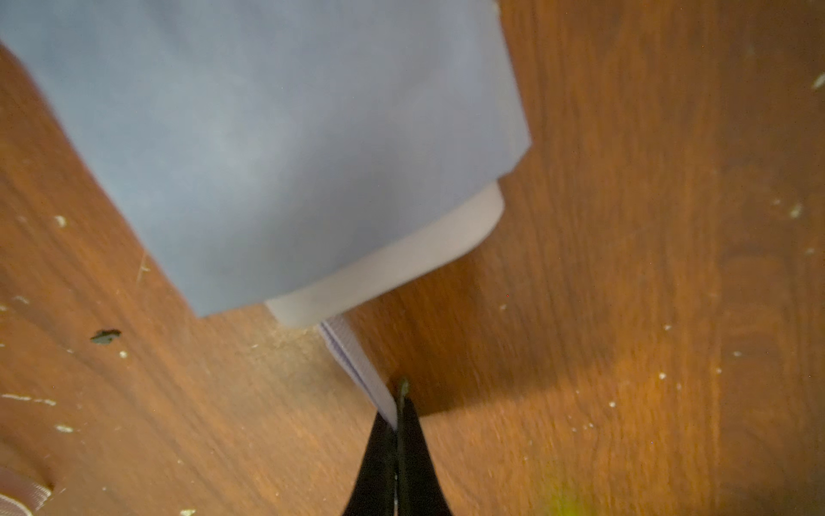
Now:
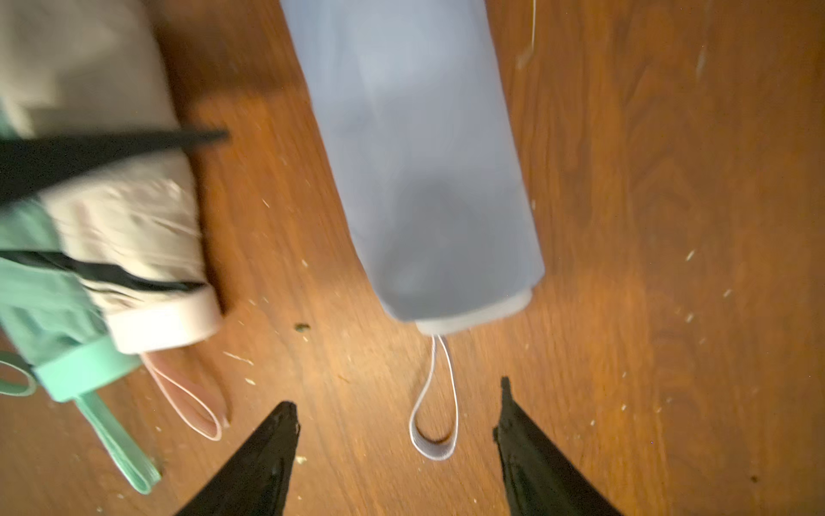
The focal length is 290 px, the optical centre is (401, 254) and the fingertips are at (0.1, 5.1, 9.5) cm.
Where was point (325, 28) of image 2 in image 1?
out of view
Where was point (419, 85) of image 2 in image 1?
out of view
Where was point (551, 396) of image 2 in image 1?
[548, 376]
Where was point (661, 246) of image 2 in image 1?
[764, 69]
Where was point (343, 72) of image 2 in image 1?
out of view
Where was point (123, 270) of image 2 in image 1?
out of view
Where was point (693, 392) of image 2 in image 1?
[778, 336]
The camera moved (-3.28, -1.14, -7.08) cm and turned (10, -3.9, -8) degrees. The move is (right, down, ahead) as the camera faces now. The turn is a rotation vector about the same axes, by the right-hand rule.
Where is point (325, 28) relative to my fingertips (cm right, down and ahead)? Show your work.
Same point in image 1: out of view, so can't triangulate
Depth by eye ≈ 12.6 cm
Right of the camera ≈ -3.3 cm
Down from the camera ≈ -9.2 cm
Offset = (right, down, depth) - fingertips = (-3.3, -9.2, 12.6) - (0.1, 5.1, 9.5) = (-3.4, -14.3, 3.1) cm
Between the fingers? no
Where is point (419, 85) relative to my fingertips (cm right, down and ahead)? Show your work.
Same point in image 1: out of view, so can't triangulate
Depth by eye ≈ 12.4 cm
Right of the camera ≈ 0.8 cm
Down from the camera ≈ -6.7 cm
Offset = (right, down, depth) - fingertips = (0.8, -6.7, 12.4) - (0.1, 5.1, 9.5) = (0.7, -11.8, 2.9) cm
Between the fingers? no
